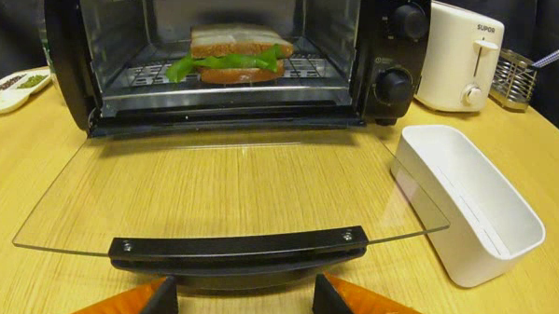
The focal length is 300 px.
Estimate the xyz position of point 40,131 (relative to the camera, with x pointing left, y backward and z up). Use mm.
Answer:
(285, -273, 35)

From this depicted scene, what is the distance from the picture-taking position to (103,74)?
0.24m

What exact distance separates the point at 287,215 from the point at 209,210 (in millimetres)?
55

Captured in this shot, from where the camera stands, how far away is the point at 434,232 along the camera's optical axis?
0.18m

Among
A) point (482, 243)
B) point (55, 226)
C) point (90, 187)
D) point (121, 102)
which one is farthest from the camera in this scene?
point (121, 102)

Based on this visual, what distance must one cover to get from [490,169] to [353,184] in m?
0.11

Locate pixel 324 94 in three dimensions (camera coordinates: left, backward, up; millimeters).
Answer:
(-43, -275, 67)

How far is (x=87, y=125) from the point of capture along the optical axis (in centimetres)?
23.8

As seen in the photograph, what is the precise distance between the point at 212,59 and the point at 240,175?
119 millimetres

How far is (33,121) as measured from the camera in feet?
0.95

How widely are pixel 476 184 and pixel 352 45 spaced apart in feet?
0.57

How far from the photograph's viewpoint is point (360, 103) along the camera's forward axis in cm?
27.1

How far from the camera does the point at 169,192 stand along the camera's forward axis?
0.703 ft

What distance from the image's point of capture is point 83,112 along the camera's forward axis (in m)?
0.23

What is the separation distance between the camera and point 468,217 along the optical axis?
0.15 m

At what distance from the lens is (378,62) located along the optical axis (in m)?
0.24

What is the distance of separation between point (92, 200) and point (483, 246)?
275 millimetres

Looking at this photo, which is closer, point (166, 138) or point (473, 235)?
point (473, 235)

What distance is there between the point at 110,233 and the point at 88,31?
0.638ft

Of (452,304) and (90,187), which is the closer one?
(452,304)

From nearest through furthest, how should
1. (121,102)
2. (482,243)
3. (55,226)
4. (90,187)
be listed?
(482,243), (55,226), (90,187), (121,102)

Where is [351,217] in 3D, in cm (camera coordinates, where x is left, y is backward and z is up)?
(-5.2, -20.5, -4.9)

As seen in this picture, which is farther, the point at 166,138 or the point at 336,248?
the point at 166,138
